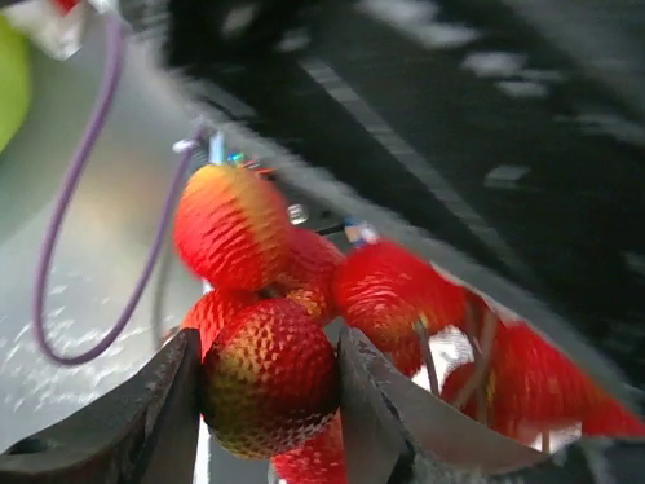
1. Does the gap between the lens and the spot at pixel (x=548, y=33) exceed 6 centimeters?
nope
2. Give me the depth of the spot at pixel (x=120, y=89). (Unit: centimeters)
54.1 centimeters
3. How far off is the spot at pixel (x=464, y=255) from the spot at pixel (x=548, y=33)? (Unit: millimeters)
24 millimeters
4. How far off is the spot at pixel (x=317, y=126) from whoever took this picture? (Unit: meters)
0.063 meters
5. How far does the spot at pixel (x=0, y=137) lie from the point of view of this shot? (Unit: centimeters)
58.5 centimeters
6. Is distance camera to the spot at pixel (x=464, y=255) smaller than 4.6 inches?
yep
